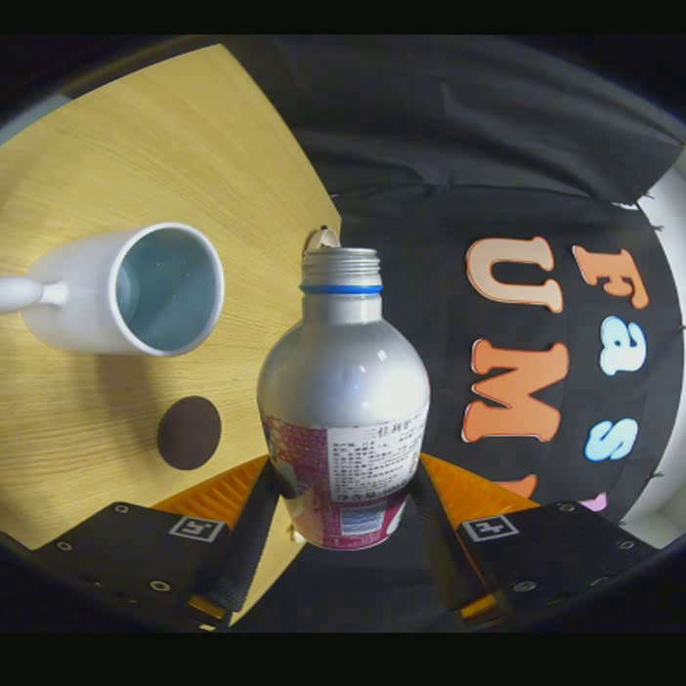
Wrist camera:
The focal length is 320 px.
The silver bottle is approximately 6 cm in width.
